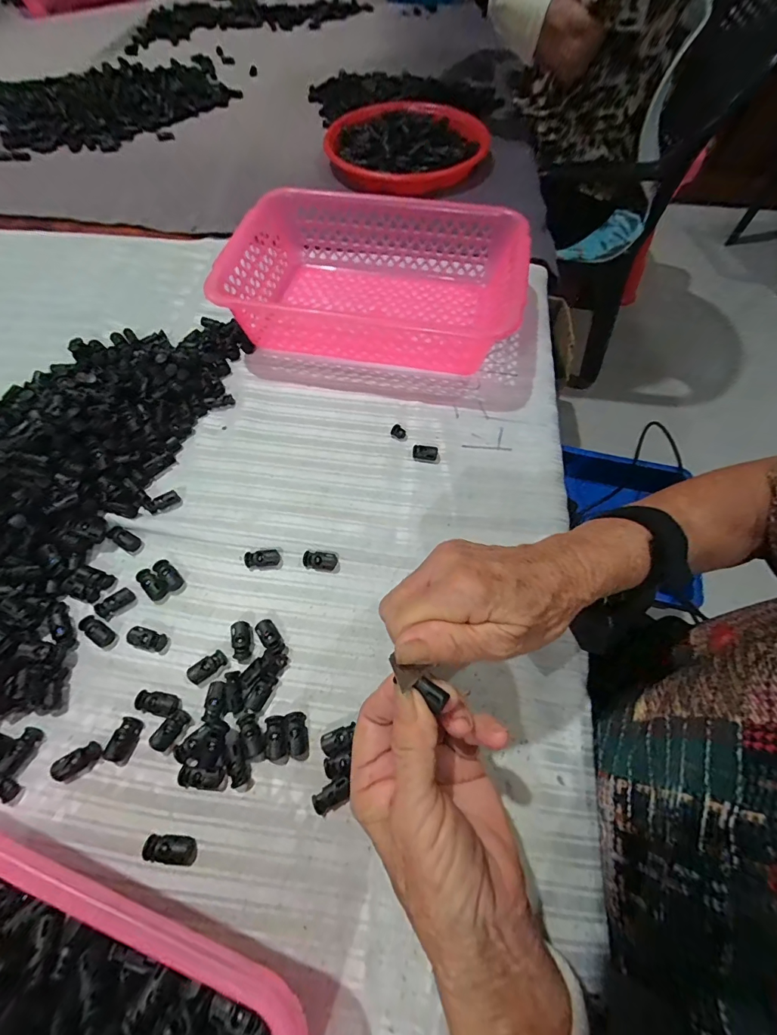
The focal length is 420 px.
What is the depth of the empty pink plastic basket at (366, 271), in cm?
45.0
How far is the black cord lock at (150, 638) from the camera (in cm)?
31.8
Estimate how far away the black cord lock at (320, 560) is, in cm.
35.2
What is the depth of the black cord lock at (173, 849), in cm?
26.1
